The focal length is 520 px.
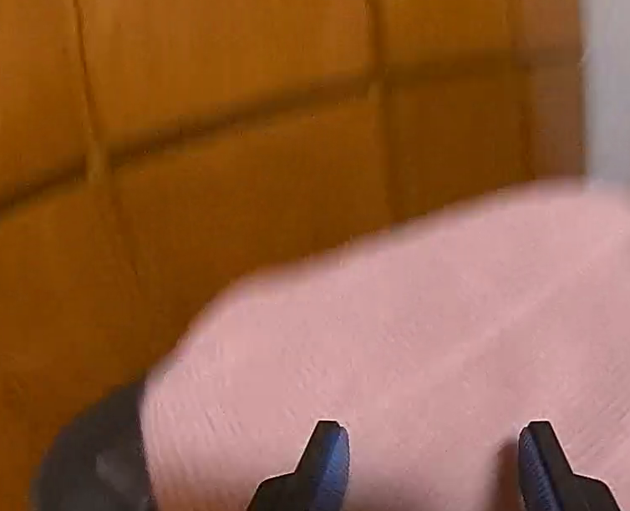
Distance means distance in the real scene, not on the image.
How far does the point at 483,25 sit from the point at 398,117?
0.884ft

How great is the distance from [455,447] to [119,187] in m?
0.400

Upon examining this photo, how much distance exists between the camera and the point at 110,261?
0.452 metres

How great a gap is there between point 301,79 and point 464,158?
35.0cm

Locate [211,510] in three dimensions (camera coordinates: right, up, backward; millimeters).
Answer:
(-32, -70, -131)

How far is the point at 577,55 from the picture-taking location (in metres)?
1.049

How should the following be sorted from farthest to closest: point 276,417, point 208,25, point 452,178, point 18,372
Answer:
point 452,178
point 208,25
point 18,372
point 276,417

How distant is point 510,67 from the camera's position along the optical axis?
33.47 inches

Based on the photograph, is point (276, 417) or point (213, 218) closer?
point (276, 417)

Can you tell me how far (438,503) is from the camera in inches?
4.72

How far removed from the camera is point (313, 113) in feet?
1.907

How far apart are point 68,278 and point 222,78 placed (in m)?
0.240

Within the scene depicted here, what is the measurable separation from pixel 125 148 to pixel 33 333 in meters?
0.181

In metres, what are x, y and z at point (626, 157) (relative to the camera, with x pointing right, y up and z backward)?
(0.760, 0.263, -1.105)

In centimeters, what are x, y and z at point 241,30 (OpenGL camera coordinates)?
(-8.5, 23.0, -49.6)

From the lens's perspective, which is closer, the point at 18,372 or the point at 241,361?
the point at 241,361

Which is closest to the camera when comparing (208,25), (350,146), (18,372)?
(18,372)

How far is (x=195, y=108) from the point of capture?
48.3 cm

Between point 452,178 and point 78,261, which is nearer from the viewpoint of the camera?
point 78,261

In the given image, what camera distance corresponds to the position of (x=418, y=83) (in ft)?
2.268

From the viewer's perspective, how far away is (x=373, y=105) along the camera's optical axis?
64.1 cm

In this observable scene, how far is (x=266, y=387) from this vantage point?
0.164 metres

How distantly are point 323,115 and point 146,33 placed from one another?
237 millimetres
